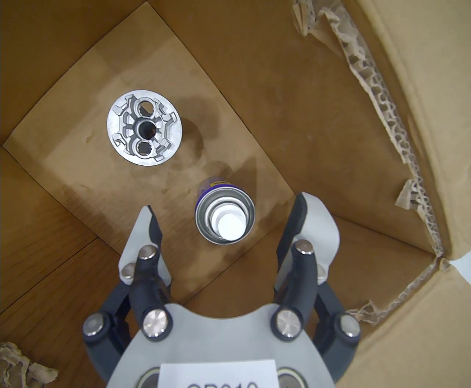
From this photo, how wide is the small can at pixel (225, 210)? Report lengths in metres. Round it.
0.04m
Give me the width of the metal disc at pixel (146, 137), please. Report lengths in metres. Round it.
0.06m
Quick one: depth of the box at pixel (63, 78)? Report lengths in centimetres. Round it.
17cm
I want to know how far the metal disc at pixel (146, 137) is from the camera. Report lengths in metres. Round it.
0.15m
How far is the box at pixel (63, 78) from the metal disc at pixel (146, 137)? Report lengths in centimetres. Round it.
12cm
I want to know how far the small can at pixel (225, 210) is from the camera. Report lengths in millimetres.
125mm
